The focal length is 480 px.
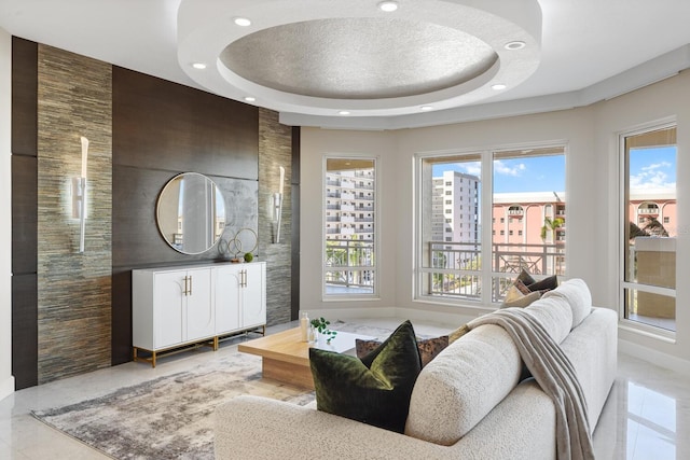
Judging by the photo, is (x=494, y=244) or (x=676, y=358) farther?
(x=494, y=244)

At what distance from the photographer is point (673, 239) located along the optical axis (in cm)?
441

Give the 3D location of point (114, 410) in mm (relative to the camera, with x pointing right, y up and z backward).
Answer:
(-1577, -1241, -3256)

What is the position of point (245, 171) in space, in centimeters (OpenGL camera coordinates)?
(-119, 70, -569)

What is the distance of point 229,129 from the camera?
5.50 m

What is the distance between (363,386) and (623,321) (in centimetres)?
450

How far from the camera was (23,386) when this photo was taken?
373cm

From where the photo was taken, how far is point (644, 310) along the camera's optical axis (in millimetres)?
4766

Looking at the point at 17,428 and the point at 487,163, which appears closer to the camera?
the point at 17,428

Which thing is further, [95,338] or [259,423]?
[95,338]

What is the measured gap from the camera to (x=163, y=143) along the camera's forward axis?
480cm

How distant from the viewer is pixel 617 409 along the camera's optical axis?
3.29m

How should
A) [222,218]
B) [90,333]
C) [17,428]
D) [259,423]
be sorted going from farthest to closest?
[222,218], [90,333], [17,428], [259,423]

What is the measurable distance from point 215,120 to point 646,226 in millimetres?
4662

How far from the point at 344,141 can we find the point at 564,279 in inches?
130

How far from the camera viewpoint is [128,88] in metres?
4.50

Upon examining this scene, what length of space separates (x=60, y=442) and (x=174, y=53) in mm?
3051

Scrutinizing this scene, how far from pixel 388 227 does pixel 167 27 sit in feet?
13.0

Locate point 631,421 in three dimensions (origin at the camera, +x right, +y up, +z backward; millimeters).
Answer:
(1866, -1251, -3098)

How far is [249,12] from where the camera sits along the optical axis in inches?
108

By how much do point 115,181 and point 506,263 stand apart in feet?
14.8

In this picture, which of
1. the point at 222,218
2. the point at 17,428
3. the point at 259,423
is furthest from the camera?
the point at 222,218

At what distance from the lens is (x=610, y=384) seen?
3543 millimetres
